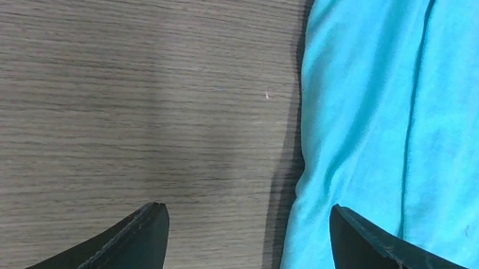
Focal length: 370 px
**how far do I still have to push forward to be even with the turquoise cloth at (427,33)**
~0.12 m.

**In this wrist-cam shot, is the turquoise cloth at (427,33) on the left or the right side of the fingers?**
Right.

